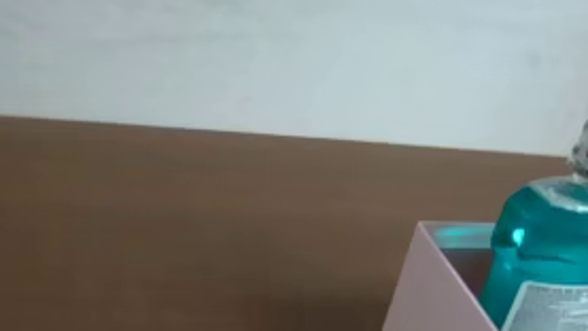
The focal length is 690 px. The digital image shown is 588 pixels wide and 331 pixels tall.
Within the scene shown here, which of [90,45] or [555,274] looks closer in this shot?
[555,274]

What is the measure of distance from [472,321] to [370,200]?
0.279 metres

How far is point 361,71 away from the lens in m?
0.642

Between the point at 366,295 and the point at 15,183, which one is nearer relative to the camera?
the point at 366,295

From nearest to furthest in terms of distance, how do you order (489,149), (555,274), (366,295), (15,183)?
(555,274) → (366,295) → (15,183) → (489,149)

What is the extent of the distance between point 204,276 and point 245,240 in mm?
56

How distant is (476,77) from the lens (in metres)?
0.672

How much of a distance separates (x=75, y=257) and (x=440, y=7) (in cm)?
39.2

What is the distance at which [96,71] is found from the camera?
58.9cm

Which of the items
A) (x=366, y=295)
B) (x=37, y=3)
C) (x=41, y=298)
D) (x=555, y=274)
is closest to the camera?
(x=555, y=274)

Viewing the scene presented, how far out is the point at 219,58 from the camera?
1.995ft

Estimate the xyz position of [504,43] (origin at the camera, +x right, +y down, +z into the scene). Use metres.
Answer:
(0.193, -0.111, 0.662)

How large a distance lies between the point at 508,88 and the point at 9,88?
1.504 ft

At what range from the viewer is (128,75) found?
0.597 metres

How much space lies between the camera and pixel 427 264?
12.93 inches

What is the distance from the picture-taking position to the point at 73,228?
0.449 metres

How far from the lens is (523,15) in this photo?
0.654 meters

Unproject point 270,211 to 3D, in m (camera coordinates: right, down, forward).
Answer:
(-0.018, 0.035, 0.519)

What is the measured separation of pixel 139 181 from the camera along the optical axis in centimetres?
52.5

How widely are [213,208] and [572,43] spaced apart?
0.393 meters

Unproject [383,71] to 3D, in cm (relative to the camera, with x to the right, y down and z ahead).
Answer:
(8.0, -8.5, 64.7)

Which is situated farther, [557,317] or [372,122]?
[372,122]

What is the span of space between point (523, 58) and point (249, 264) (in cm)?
37.1
